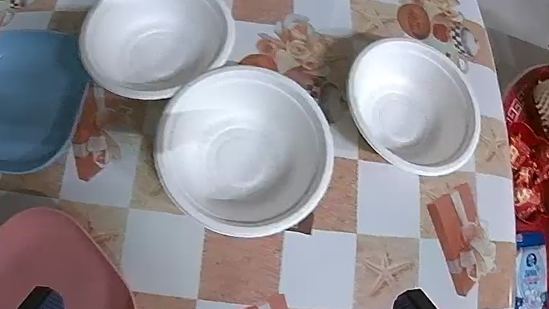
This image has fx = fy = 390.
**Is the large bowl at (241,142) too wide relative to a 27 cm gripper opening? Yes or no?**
No.

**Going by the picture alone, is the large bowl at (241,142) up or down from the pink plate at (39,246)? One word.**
Up.

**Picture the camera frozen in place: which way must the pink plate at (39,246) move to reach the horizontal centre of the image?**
Right.

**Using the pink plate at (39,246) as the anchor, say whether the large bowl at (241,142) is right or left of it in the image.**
Right.

